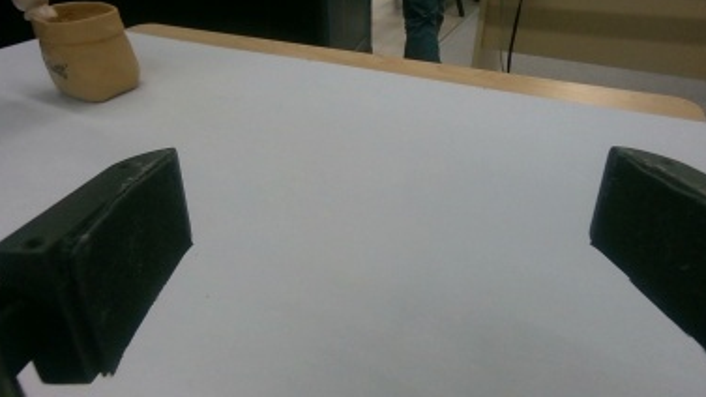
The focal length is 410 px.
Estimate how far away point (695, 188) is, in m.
0.070
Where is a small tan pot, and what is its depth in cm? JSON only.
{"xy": [85, 44], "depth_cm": 36.5}
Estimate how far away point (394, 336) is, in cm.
18.6
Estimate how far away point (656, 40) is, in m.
1.290
